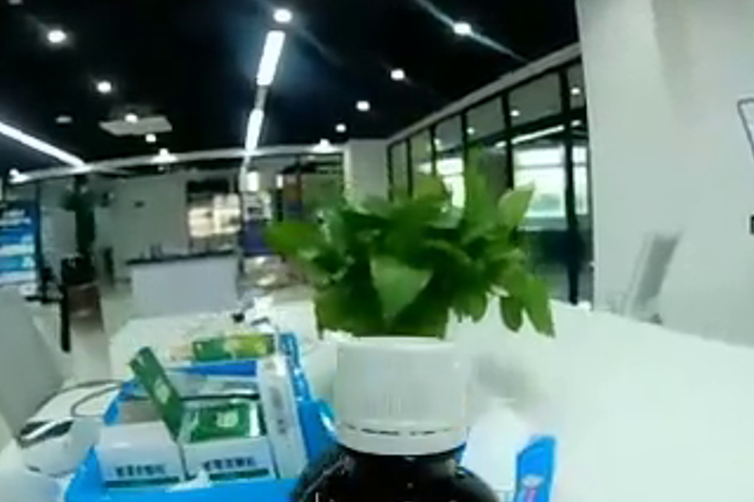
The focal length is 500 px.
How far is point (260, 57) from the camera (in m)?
4.316
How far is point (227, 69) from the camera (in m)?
4.498
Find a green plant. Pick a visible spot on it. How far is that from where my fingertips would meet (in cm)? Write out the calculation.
Where the fingertips would meet: at (460, 485), depth ≈ 12.8 cm
Green plant: at (389, 265), depth ≈ 57.4 cm
Forward = object depth - fingertip depth = 57.4 - 12.8 = 44.6 cm
Right of the fingertips ≈ -4.4 cm
Down from the fingertips ≈ -7.5 cm
Distance = √(forward² + right² + down²) = √(44.6² + (-4.4)² + (-7.5)²) = 45.4 cm
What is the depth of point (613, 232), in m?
2.992
